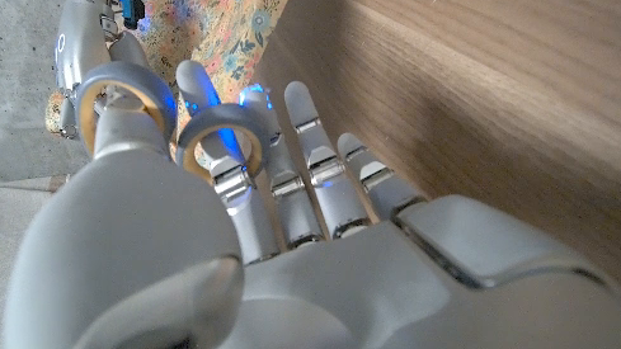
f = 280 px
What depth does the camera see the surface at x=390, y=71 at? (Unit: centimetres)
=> 25.1 centimetres
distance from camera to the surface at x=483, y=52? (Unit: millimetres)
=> 177 millimetres
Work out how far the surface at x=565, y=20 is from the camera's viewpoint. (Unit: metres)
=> 0.142 metres
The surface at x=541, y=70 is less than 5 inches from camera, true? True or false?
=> false
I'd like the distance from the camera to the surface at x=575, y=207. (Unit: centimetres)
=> 14.6 centimetres
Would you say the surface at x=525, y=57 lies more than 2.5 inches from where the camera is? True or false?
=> true
